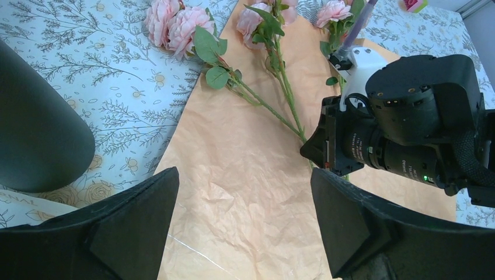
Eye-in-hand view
the black vase lateral offset from jaws - 163 millimetres left
fingertips to the paper seen at (x=244, y=235) - 208 millimetres
tool tip to the black vase along axis - 51 millimetres
